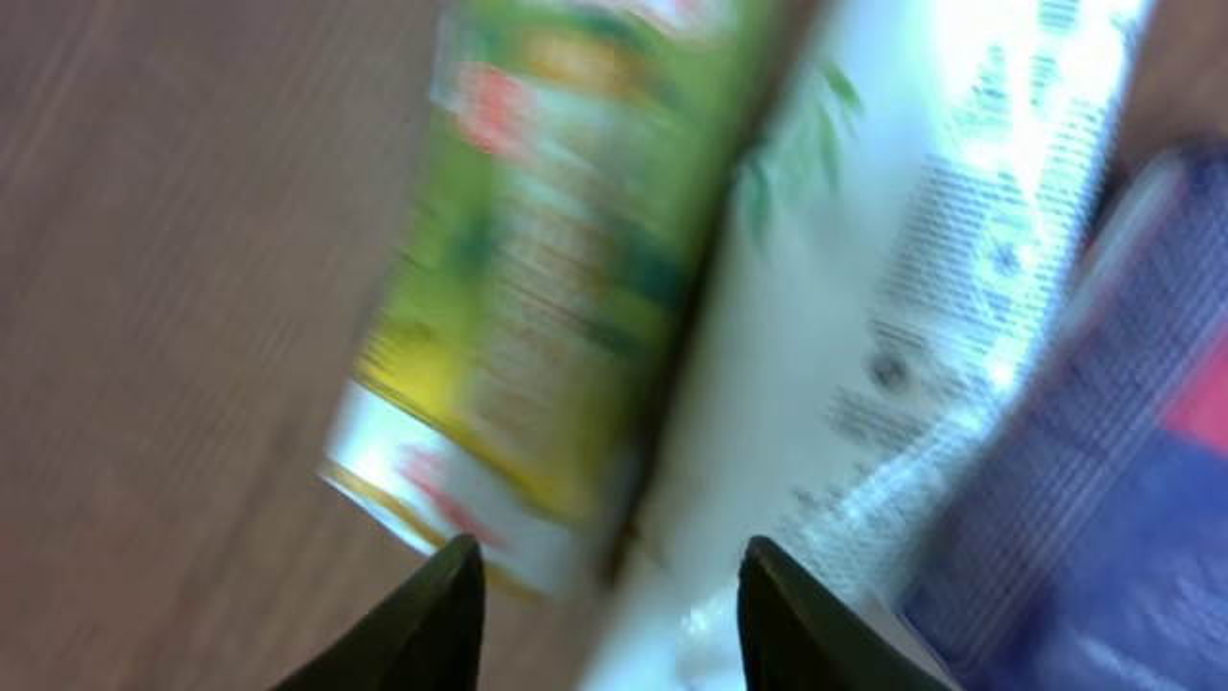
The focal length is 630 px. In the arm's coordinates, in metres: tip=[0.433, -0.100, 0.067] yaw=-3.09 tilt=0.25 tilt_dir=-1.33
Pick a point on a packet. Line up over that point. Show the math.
Packet: at (513, 323)
Going straight down, the gripper lands at: (619, 460)
Offset right in the image ≈ -0.022 m
Offset up in the image ≈ 0.031 m
Image right, in the arm's axes = (cos(yaw), sin(yaw)) = (cos(-3.09), sin(-3.09)) = (-0.999, -0.052)
Image up, in the arm's axes = (-sin(yaw), cos(yaw)) = (0.052, -0.999)
Move = offset right × image right + offset up × image up = -0.022 × (-0.999, -0.052) + 0.031 × (0.052, -0.999) = (0.024, -0.030) m
New position = tip + move = (0.433, -0.100) + (0.024, -0.030) = (0.457, -0.130) m
Distance to move = √(0.024² + (-0.030)²) = 0.038 m
Lined up to begin with (within 0.02 m)? 0.038 ≥ 0.02, so no
